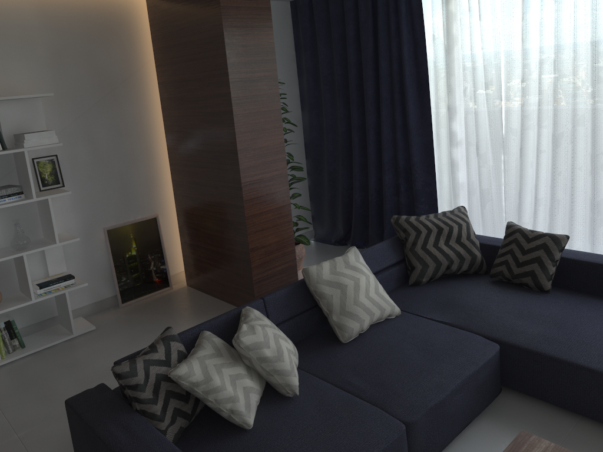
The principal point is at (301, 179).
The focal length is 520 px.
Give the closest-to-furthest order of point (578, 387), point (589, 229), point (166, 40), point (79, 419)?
point (79, 419) < point (578, 387) < point (589, 229) < point (166, 40)

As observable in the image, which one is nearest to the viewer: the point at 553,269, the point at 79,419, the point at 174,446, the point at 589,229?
the point at 174,446

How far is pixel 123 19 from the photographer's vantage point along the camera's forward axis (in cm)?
432

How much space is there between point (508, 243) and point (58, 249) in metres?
3.32

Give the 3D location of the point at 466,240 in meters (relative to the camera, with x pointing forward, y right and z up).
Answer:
(3.55, 1.13, -0.42)

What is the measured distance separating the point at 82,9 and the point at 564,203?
397 cm

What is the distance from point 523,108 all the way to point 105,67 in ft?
10.8

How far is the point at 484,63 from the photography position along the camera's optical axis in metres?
4.04

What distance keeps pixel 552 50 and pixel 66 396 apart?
3959 mm

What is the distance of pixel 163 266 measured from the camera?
184 inches

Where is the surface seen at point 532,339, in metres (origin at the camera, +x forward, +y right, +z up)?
(2.69, 1.19, -0.83)

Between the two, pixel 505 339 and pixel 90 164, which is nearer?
pixel 505 339

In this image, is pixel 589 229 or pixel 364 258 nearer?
pixel 364 258

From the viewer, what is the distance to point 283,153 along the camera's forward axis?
4.07 meters

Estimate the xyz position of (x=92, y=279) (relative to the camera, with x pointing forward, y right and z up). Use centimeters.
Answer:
(429, -173, -82)

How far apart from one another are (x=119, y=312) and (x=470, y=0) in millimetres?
3760

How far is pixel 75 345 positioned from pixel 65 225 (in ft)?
3.07

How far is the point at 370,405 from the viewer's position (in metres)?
2.30

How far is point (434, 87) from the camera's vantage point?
14.6 feet

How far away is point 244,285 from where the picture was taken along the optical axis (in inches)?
160

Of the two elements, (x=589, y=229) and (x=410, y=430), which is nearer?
(x=410, y=430)

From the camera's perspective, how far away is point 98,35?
4.18m

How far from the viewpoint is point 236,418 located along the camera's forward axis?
7.05ft
